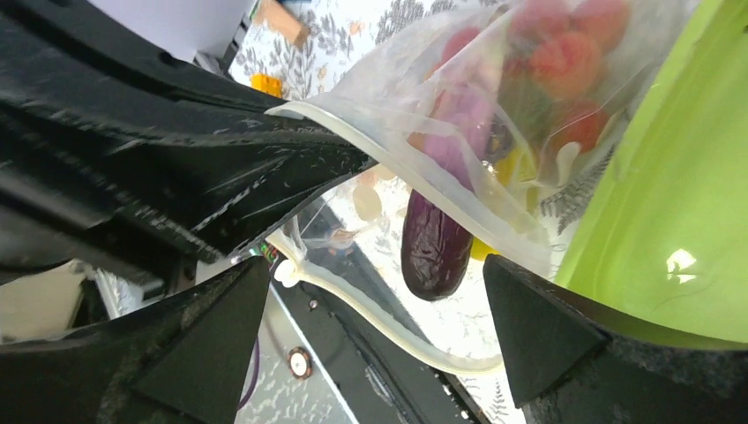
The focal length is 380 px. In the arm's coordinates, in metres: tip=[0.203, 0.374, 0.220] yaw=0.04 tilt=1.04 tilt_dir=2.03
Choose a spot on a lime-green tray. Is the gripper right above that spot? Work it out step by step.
Lime-green tray: at (670, 203)
Where the gripper would land: (520, 243)
Offset right in the image ≈ 0.102 m
Offset up in the image ≈ 0.030 m
Image right, in the arm's axes = (cos(yaw), sin(yaw)) = (cos(0.04), sin(0.04)) = (0.999, 0.040)
Image up, in the arm's axes = (-sin(yaw), cos(yaw)) = (-0.040, 0.999)
Move = offset right * image right + offset up * image up = 0.102 * (0.999, 0.040) + 0.030 * (-0.040, 0.999) = (0.101, 0.034) m
Goal = tip + move = (0.203, 0.374) + (0.101, 0.034) = (0.304, 0.408) m
Distance to move = sqrt(0.101^2 + 0.034^2) = 0.107 m
Lined up (within 0.02 m)? 0.107 >= 0.02, so no
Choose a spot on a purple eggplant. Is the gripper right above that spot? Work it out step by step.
Purple eggplant: at (437, 238)
Where the gripper would land: (520, 243)
Offset right in the image ≈ 0.005 m (as if seen from straight overhead; perspective puts the point's pixel left of the landing spot)
Offset up in the image ≈ 0.009 m
Image right, in the arm's axes = (cos(yaw), sin(yaw)) = (cos(0.04), sin(0.04)) = (0.999, 0.040)
Image up, in the arm's axes = (-sin(yaw), cos(yaw)) = (-0.040, 0.999)
Move = offset right * image right + offset up * image up = 0.005 * (0.999, 0.040) + 0.009 * (-0.040, 0.999) = (0.005, 0.009) m
Goal = tip + move = (0.203, 0.374) + (0.005, 0.009) = (0.208, 0.383) m
Distance to move = sqrt(0.005^2 + 0.009^2) = 0.010 m
Lined up (within 0.02 m)? 0.010 < 0.02, so yes
